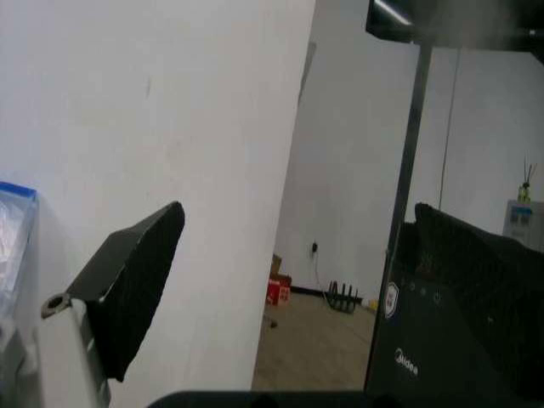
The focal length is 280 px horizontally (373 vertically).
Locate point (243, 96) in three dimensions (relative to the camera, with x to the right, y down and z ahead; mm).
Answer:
(-43, -140, 470)

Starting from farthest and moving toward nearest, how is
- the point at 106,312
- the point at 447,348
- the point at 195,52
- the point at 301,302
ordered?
the point at 301,302 → the point at 195,52 → the point at 447,348 → the point at 106,312

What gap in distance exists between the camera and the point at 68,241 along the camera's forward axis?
1.245ft

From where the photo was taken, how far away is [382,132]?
288.6 cm

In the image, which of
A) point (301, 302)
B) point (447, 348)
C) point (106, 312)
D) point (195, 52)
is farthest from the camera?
point (301, 302)

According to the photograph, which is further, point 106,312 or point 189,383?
point 189,383

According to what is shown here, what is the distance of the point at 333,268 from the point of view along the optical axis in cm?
279.4

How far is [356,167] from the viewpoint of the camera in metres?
2.817

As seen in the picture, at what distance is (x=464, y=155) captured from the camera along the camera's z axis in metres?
2.797

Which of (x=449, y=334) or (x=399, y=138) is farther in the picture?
(x=399, y=138)

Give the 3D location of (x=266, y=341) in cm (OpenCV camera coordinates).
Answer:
(-1.3, 61.5, 166.7)

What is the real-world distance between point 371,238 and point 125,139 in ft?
9.282

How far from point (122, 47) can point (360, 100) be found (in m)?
2.739

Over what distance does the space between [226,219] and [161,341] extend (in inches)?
6.98

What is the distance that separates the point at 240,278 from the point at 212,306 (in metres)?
0.060

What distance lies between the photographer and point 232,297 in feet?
1.567

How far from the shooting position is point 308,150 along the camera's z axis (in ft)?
8.750

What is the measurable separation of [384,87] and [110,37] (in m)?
2.968

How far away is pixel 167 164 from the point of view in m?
0.427

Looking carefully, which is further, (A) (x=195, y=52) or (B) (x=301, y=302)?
(B) (x=301, y=302)

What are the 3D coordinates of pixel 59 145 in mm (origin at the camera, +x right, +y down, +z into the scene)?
(-284, -61, 371)

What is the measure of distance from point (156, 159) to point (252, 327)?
27.0 cm

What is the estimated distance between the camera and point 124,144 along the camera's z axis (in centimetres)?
40.2
